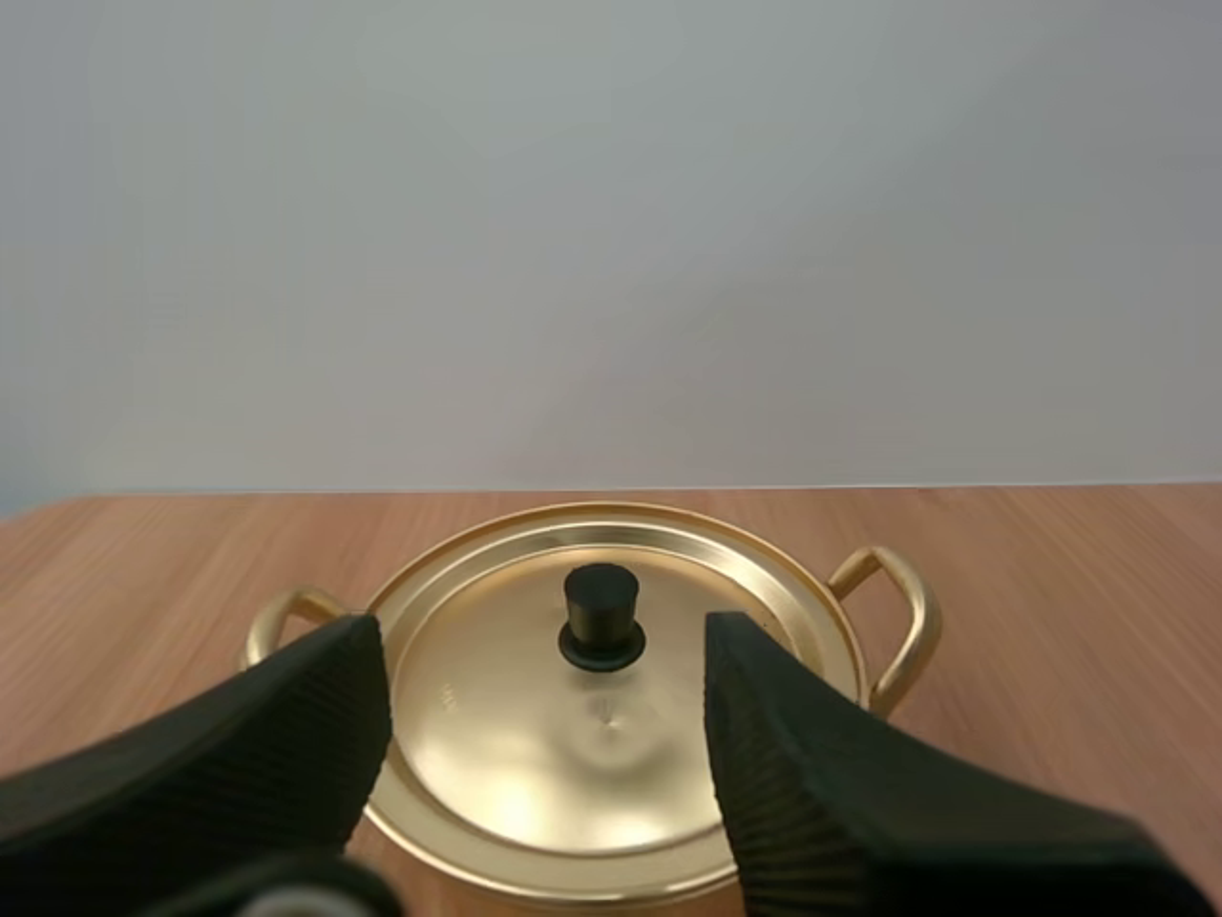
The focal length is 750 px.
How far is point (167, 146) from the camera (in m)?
0.35
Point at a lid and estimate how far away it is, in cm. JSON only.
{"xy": [545, 772], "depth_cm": 20.1}
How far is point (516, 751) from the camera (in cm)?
20.6
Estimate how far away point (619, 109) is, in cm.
34.8
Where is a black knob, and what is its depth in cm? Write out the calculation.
Location: (600, 639)
Opposite edges: (602, 564), (602, 671)
Apparent size = 671 - 564 = 107 px
Actual size ≈ 3.3 cm
Distance = focal length · actual size / apparent size = 750 · 3.3 / 107 = 23.1 cm
